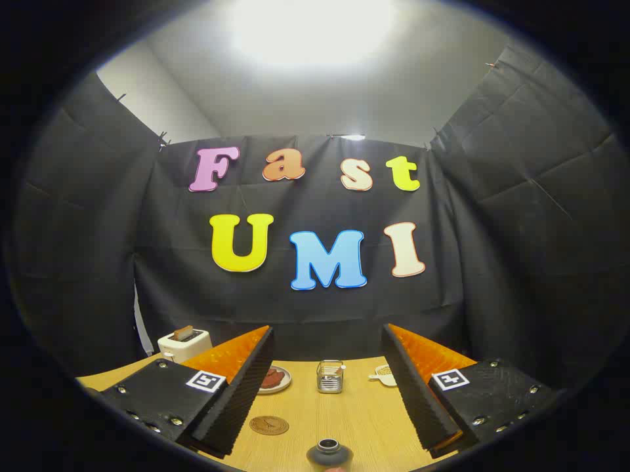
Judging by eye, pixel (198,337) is 57.1 centimeters from the camera.
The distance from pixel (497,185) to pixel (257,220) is 107.2 centimeters.
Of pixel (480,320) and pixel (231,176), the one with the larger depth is pixel (231,176).
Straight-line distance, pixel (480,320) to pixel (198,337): 103.9 centimeters.
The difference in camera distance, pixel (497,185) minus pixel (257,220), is -39.6 centimeters.
